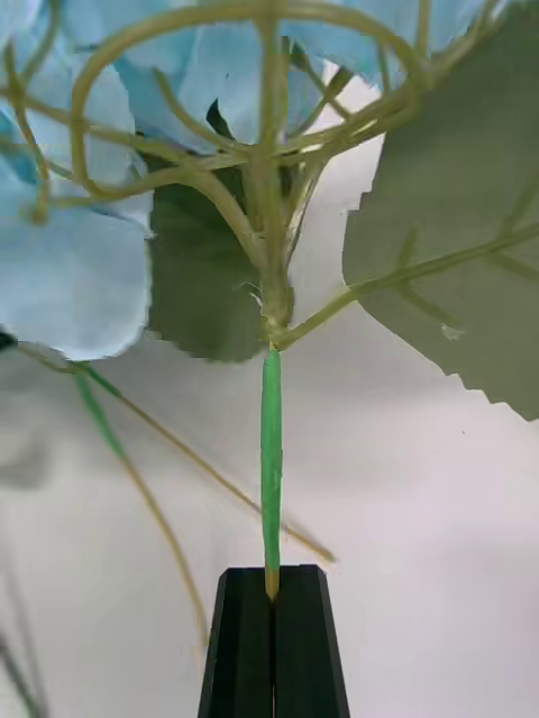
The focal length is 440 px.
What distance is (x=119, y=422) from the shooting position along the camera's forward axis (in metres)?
0.243

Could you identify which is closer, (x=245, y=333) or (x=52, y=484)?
(x=245, y=333)

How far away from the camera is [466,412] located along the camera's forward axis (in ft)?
0.642

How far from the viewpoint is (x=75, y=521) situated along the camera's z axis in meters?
0.260

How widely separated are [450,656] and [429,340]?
15.4 centimetres

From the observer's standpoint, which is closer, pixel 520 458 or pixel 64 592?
pixel 520 458

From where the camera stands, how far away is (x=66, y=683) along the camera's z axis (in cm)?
27.7

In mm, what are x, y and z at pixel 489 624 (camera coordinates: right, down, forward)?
(105, 124, 204)

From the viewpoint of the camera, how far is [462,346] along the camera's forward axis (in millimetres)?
193

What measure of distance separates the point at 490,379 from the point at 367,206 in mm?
93

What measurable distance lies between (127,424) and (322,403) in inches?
4.26

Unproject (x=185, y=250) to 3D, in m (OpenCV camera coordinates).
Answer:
(-0.037, -0.052, 0.207)

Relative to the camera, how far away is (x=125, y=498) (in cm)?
24.8

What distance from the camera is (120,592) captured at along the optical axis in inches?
10.13

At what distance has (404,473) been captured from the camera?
8.11 inches

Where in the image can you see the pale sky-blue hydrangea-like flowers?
[100, 247]

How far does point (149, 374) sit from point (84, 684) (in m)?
0.207

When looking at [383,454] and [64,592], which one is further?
[64,592]
